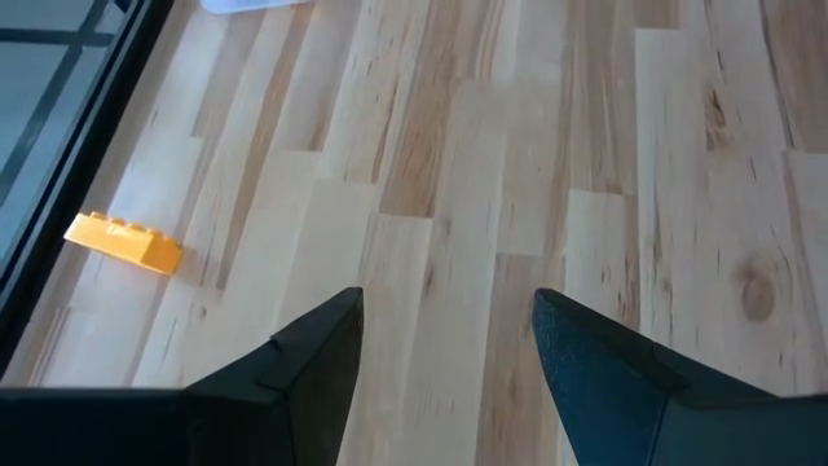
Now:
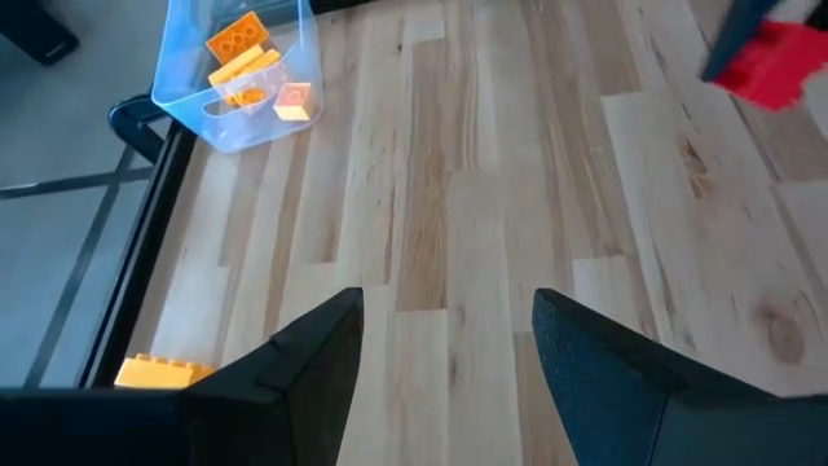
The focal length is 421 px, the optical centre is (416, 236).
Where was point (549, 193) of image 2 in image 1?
[560, 119]
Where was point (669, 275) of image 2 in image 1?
[663, 221]
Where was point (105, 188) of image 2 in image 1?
[65, 48]
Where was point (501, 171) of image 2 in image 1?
[514, 87]
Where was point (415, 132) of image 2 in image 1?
[429, 28]
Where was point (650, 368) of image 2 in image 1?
on the gripper
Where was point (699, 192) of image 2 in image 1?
[712, 144]
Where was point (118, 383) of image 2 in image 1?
[68, 238]
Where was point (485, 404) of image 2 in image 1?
[456, 316]
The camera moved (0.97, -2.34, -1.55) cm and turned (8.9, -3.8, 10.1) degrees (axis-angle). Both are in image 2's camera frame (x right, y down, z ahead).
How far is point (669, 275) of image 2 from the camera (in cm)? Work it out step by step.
Same point in image 1: (663, 221)
Lens distortion: small
Without the rotation = (663, 221) rotated by (-8.9, 3.8, -10.1) degrees = (701, 239)
Parallax in y = 239 - 275 = -36 px
Pixels from centre = 239 - 236 = 3 px
Depth = (focal length * move down - pixels from centre * move ahead) / parallax = (421 * (-2.34) - 3 * (-1.55)) / (-36) = (-985.14 - (-4.65)) / (-36) = -980.49 / (-36) = 27.2 cm
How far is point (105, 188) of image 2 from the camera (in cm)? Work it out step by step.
Same point in image 1: (65, 48)
Lens distortion: small
Without the rotation = (65, 48) rotated by (-8.9, 3.8, -10.1) degrees = (104, 184)
Parallax in y = 184 - 188 = -4 px, too small to triangulate
Depth by eye: about 185.9 cm
